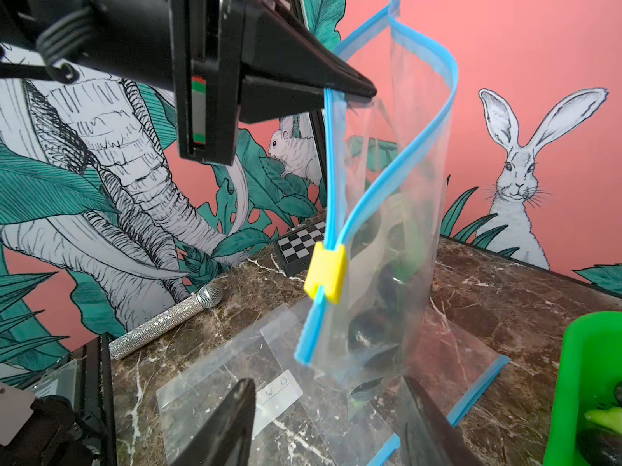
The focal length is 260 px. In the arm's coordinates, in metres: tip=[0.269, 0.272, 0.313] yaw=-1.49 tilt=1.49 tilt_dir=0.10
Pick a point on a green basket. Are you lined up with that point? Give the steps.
Green basket: pixel (600, 363)
Where the gripper would land if it went straight down: below the picture
Error right in the picture: about 0.278 m
Error up in the picture: about 0.138 m
Picture right, in the arm's axes = (cos(yaw), sin(yaw)) = (cos(-1.49), sin(-1.49)) = (0.081, -0.997)
Picture up, in the arm's axes = (-sin(yaw), cos(yaw)) = (0.997, 0.081)
Move = error right * picture right + error up * picture up = 0.278 * (0.081, -0.997) + 0.138 * (0.997, 0.081) = (0.160, -0.266) m
New position = tip + move = (0.269, 0.272) + (0.160, -0.266) = (0.429, 0.006) m
Distance to move = sqrt(0.160^2 + (-0.266)^2) = 0.310 m
Lined up (within 0.02 m)? 0.310 >= 0.02, so no
